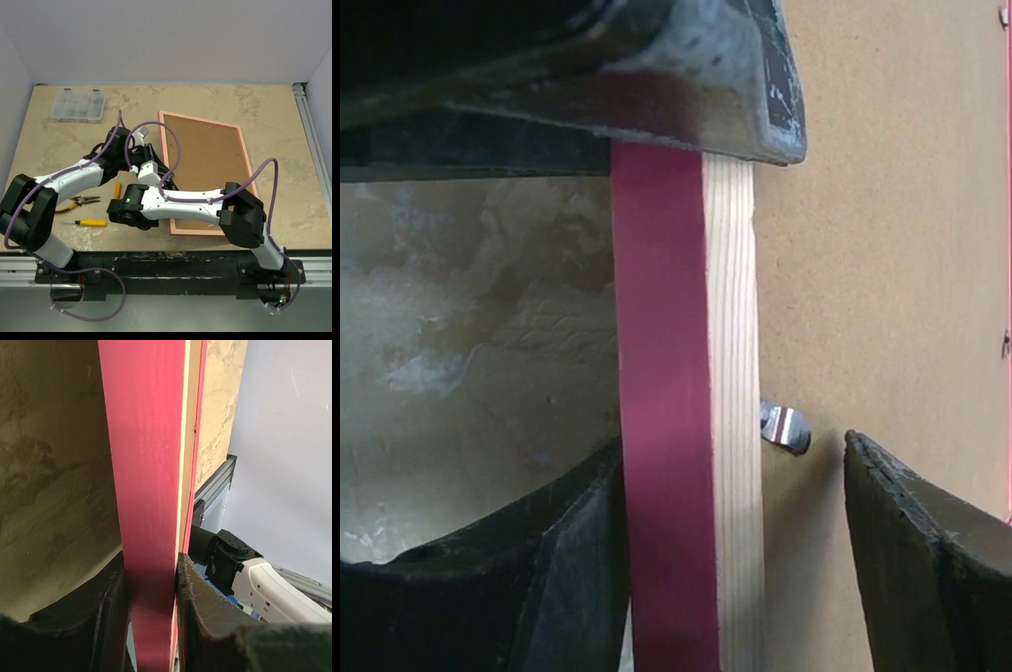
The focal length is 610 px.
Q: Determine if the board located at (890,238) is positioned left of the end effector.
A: No.
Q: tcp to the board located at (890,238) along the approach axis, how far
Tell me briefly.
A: About 7.2 centimetres, forward only.
